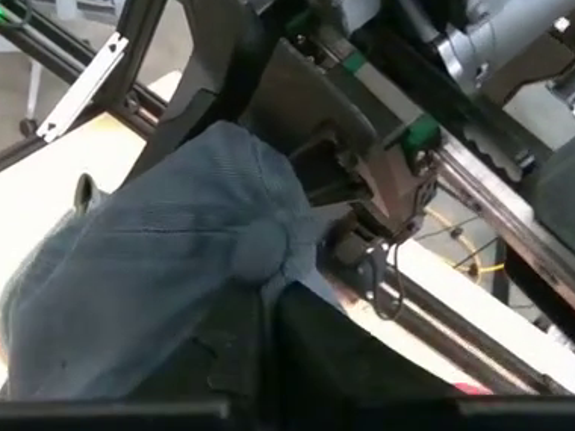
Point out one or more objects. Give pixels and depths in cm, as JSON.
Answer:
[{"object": "blue denim hat", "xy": [152, 251], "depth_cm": 11.4}]

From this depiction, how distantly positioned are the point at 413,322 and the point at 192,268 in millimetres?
593

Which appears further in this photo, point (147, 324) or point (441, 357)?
point (441, 357)

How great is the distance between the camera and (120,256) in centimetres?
11.7

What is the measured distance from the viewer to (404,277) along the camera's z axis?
71.0cm

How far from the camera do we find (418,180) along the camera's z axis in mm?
129

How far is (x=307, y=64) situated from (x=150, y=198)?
5.0 cm

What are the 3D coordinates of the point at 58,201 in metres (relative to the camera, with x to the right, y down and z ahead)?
(-0.244, -0.014, 0.495)

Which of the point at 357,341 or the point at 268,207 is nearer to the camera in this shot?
the point at 357,341

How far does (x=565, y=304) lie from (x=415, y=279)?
0.615 m

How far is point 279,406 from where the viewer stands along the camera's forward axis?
0.088 meters

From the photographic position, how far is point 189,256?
4.36 inches

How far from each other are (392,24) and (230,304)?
79 millimetres

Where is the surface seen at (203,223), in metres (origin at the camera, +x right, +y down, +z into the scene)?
(-0.020, 0.002, 0.112)

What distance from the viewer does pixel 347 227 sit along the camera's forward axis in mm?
620

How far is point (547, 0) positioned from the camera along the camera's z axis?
0.120 m

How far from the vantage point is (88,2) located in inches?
57.71
